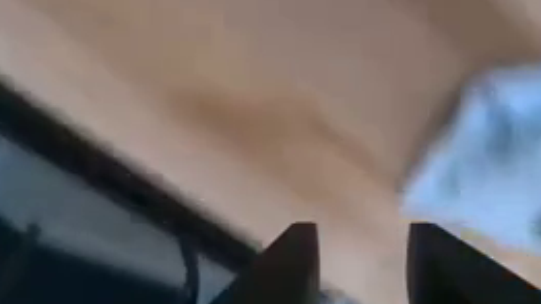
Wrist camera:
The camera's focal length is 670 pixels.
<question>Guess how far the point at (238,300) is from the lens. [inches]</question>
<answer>Around 3 inches</answer>
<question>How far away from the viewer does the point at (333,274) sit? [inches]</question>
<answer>Around 7 inches</answer>
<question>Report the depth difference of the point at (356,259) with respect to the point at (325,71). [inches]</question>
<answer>Around 2 inches</answer>
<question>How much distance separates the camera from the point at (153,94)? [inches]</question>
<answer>Around 5 inches</answer>
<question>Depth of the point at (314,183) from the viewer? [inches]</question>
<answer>Around 6 inches</answer>
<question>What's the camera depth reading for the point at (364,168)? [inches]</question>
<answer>Around 5 inches</answer>
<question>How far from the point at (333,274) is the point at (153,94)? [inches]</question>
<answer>Around 3 inches</answer>
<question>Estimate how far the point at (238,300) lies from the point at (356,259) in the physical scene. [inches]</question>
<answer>Around 4 inches</answer>
